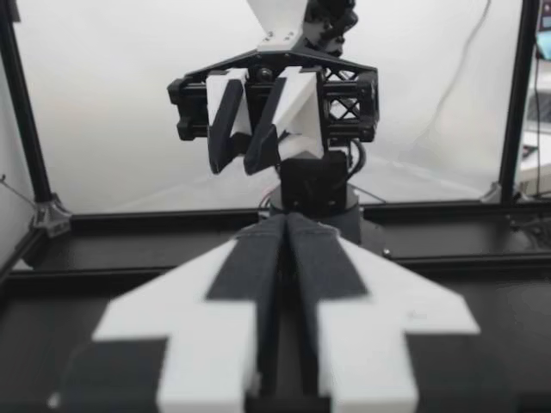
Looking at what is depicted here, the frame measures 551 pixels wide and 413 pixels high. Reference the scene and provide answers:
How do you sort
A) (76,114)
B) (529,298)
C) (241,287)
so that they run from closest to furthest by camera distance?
1. (241,287)
2. (529,298)
3. (76,114)

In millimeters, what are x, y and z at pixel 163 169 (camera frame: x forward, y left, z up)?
(875, 206, 54)

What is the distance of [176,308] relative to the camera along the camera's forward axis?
0.225 ft

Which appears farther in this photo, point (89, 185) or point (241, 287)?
point (89, 185)

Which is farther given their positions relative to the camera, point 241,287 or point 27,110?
point 27,110

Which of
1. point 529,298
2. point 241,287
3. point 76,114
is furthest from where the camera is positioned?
point 76,114

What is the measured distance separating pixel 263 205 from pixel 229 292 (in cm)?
79.4

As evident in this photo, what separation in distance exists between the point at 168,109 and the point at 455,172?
473mm

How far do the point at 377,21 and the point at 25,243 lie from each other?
0.60 m

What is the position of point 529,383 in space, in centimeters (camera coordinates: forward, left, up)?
(53.3, -23.1, -17.6)

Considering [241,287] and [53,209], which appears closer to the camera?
[241,287]

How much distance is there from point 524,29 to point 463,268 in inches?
13.78

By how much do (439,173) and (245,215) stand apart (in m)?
0.34

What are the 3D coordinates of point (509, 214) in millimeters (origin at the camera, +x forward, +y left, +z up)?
(838, -330, -18)

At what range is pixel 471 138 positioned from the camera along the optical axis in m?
0.88

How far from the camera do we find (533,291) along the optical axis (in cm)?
66.5

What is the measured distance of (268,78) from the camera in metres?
0.31

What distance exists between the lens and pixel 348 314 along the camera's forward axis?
0.219 feet

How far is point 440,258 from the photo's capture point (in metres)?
0.71

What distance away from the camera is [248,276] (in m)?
0.08

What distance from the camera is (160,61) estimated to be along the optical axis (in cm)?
80.3

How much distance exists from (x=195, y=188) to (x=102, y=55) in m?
0.25

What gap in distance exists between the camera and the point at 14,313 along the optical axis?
2.142 ft
